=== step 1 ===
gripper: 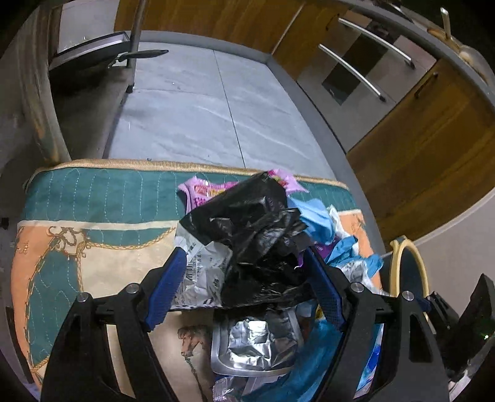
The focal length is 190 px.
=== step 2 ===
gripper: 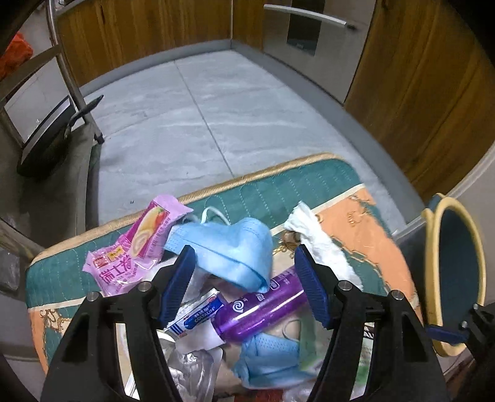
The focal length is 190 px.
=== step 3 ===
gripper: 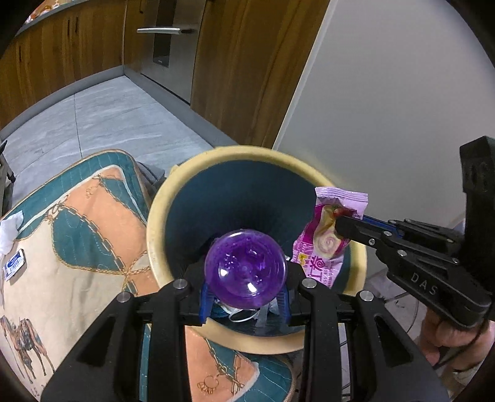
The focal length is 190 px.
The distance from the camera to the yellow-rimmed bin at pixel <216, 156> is 0.246 m.
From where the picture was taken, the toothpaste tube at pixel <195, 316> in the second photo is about 0.125 m away.
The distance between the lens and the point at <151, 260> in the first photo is 0.152 m.
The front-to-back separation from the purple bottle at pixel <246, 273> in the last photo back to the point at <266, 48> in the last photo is 0.245 m.
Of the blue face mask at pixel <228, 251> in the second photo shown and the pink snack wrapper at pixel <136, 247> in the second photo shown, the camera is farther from the pink snack wrapper.
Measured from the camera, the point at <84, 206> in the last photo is 0.181 m away.
